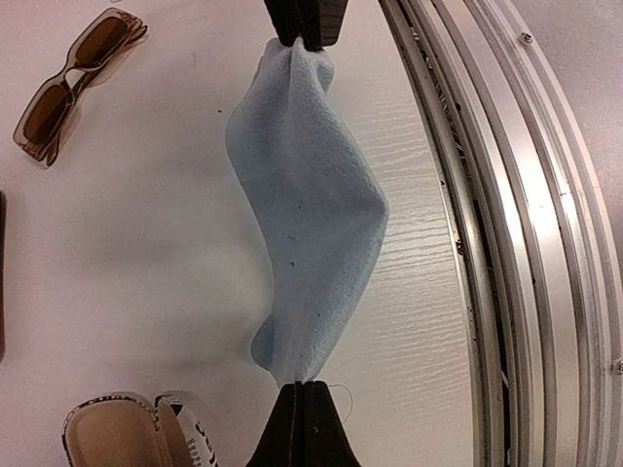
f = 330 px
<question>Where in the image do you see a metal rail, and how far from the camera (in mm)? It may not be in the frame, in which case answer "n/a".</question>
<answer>(516, 244), 162 millimetres</answer>
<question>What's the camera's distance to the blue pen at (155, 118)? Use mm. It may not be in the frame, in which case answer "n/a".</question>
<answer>n/a</answer>
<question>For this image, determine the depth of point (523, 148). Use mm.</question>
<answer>172 millimetres, roughly.</answer>
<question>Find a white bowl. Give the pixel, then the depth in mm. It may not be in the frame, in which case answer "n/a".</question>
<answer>n/a</answer>
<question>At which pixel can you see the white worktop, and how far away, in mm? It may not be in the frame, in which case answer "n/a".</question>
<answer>(147, 244), 192 millimetres</answer>
